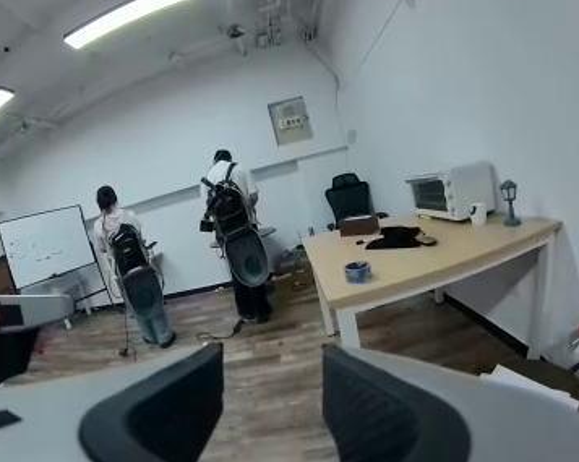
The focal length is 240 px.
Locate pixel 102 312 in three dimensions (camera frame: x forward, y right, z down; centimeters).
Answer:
(309.3, -287.1, 128.8)

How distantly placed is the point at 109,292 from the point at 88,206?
1.34 m

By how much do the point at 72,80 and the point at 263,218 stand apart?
3.21 m

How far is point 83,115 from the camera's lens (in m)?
2.74

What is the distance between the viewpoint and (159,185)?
2935 millimetres

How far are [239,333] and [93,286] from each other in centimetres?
277.9

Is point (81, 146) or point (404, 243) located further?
point (81, 146)

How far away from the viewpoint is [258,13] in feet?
7.07

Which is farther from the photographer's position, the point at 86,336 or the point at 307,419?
the point at 86,336

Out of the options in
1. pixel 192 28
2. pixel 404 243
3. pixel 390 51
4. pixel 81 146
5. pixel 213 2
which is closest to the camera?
pixel 404 243

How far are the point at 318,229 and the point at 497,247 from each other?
7.825 ft

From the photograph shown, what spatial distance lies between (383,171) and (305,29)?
2.06m

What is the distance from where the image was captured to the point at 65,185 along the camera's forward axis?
2.88 m

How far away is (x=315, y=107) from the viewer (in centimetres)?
286.1

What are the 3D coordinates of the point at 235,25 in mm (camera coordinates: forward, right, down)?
(2006, -511, -2107)

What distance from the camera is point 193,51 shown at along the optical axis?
241.8 centimetres

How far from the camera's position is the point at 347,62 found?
227.9 cm

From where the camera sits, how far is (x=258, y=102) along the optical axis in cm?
283.6

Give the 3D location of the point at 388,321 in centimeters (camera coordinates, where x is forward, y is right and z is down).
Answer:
(172.4, 74.4, 67.7)

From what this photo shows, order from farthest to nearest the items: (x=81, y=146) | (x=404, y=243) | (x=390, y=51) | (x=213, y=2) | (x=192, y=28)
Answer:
1. (x=81, y=146)
2. (x=192, y=28)
3. (x=213, y=2)
4. (x=390, y=51)
5. (x=404, y=243)

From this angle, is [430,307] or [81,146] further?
[81,146]

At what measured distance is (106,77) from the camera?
7.640ft

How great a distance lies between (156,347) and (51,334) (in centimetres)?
224.3
